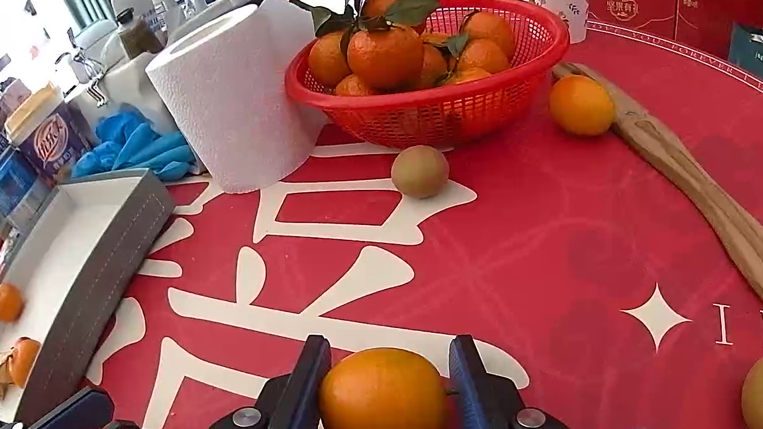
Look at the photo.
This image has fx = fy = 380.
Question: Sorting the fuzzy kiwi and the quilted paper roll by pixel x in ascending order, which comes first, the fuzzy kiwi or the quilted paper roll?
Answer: The quilted paper roll

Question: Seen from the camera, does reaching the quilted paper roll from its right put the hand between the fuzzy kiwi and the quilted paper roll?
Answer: Yes

